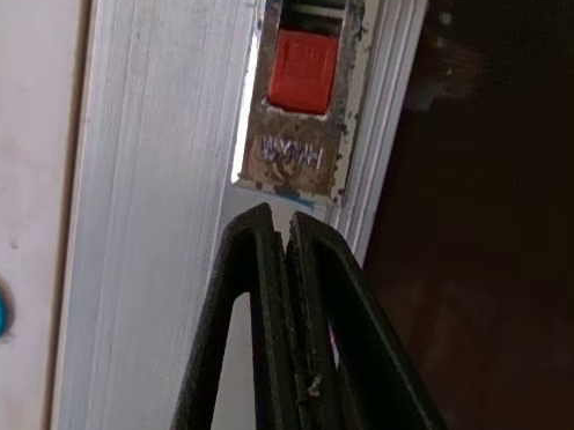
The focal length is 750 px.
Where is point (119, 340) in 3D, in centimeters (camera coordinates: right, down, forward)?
(-10.1, 7.5, 44.6)

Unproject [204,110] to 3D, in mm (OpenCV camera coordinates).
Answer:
(-43, -54, 395)

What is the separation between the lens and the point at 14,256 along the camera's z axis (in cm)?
46.5

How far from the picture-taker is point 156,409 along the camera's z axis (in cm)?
44.8

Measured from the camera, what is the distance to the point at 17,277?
469 millimetres

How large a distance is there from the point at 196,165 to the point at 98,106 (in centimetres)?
7.0

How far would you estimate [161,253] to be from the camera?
0.420 m

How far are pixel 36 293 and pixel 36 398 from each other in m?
0.075

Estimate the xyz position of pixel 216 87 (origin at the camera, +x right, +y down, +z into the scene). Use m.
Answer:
(-0.036, -0.066, 0.391)

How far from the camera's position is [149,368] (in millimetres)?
442

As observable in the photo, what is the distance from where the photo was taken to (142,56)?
1.321ft

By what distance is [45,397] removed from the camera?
0.485 metres

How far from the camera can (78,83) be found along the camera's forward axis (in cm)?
42.7

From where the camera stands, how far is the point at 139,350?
44.2 centimetres
